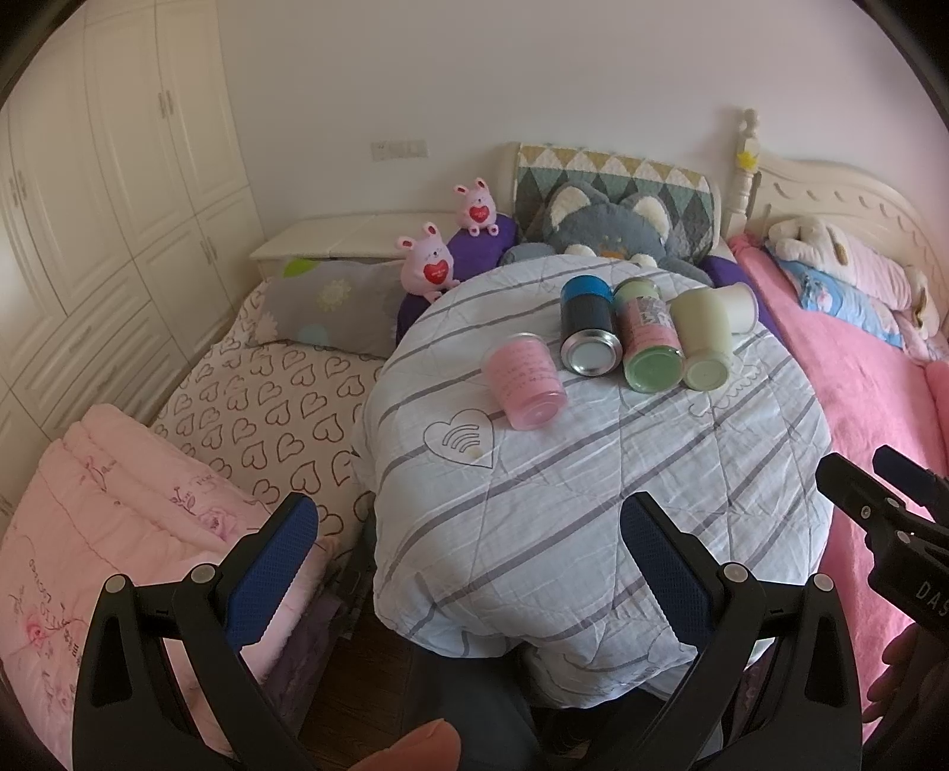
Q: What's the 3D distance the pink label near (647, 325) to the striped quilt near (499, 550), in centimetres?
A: They're about 25.7 cm apart.
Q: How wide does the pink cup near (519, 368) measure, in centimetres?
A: That'd be about 5.9 cm.
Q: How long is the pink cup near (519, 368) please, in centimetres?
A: 8.4 cm.
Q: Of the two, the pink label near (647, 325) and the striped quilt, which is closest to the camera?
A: It's the striped quilt.
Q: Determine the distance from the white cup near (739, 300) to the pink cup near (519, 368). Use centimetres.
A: Straight line: 33.1 cm.
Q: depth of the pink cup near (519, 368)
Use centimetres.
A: Roughly 31.4 cm from the viewpoint.
